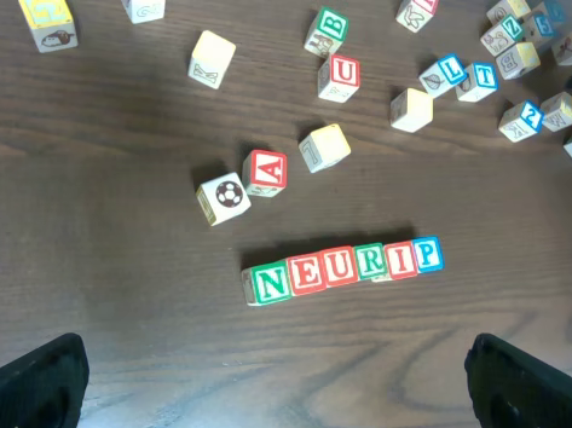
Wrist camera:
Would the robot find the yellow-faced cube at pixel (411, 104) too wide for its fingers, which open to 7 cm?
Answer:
No
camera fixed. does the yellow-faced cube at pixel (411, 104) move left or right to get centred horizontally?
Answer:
left
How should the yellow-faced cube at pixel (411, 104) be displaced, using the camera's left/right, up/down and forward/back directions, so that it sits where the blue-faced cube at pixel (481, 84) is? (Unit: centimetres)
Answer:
right 9.2, then up 3.5, then forward 4.1
